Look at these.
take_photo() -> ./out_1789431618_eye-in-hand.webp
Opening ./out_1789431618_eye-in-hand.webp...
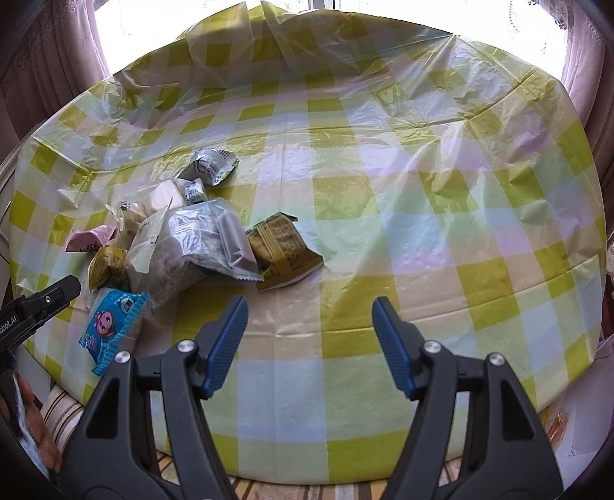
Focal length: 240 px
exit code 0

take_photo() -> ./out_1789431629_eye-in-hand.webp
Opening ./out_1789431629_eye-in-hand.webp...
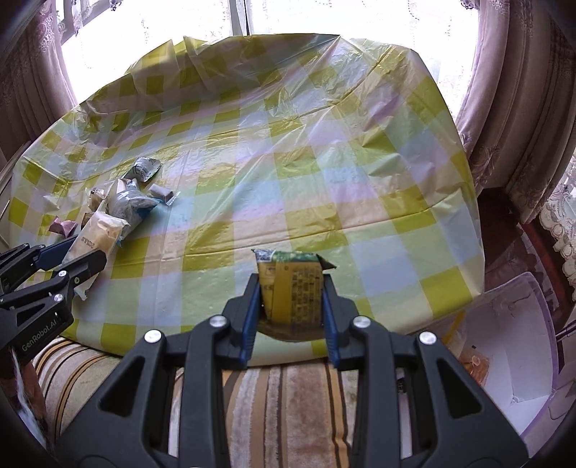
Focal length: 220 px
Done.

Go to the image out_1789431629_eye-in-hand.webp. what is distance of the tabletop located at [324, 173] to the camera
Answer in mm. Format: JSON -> {"estimate_mm": 274}
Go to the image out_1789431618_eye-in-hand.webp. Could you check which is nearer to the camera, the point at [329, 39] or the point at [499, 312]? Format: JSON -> {"estimate": "point at [499, 312]"}
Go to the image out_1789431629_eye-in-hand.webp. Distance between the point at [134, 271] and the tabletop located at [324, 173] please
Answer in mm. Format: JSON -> {"estimate_mm": 262}
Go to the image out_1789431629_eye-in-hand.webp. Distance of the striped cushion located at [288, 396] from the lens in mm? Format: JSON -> {"estimate_mm": 119}
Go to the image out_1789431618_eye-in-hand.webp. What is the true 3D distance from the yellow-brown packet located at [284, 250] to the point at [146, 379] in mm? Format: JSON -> {"estimate_mm": 117}
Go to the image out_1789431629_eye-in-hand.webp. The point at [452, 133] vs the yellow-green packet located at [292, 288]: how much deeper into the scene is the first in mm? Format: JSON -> {"estimate_mm": 91}
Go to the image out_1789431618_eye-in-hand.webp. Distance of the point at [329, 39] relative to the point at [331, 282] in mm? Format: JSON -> {"estimate_mm": 468}
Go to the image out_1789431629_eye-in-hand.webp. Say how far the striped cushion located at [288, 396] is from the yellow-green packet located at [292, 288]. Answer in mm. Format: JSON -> {"estimate_mm": 88}
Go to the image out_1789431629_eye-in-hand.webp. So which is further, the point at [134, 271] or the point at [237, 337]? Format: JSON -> {"estimate": "point at [134, 271]"}
